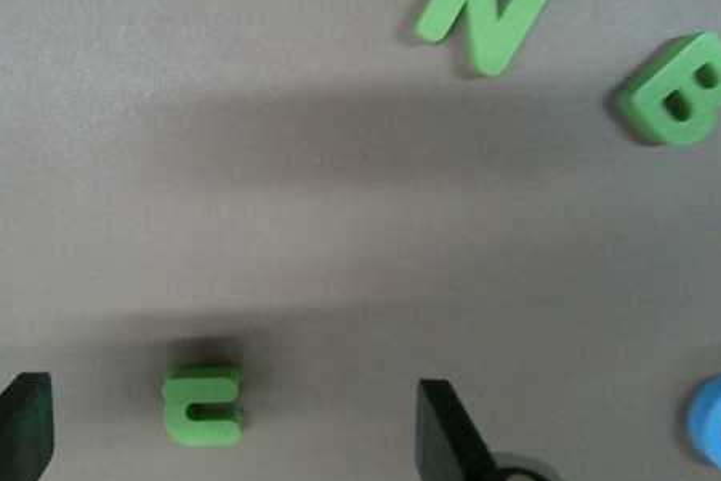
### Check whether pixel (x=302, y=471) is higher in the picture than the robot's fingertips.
No.

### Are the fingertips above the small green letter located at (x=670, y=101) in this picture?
No.

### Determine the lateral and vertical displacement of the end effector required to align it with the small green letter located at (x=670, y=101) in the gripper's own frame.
13.3 cm right, 8.2 cm up.

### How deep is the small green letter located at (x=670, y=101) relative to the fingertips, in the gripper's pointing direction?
About 3.4 cm.

